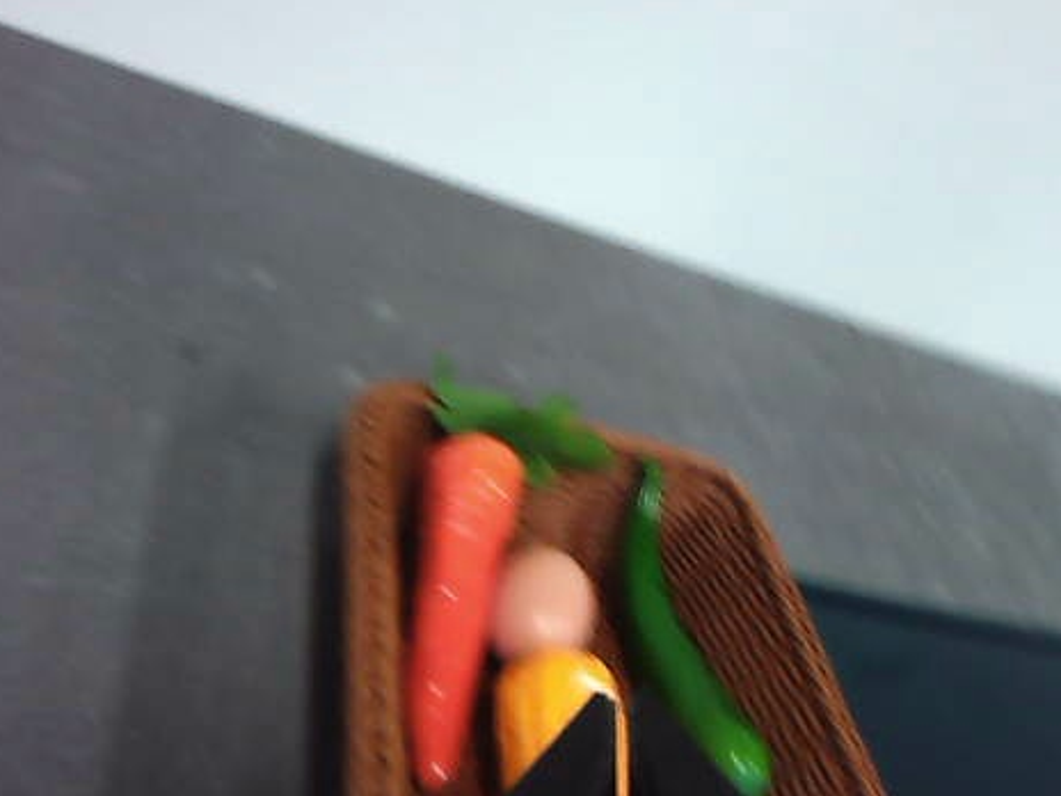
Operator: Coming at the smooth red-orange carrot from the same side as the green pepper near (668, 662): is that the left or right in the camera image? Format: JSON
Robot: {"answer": "right"}
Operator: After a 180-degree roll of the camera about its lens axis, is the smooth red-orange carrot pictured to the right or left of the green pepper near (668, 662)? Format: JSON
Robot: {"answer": "right"}
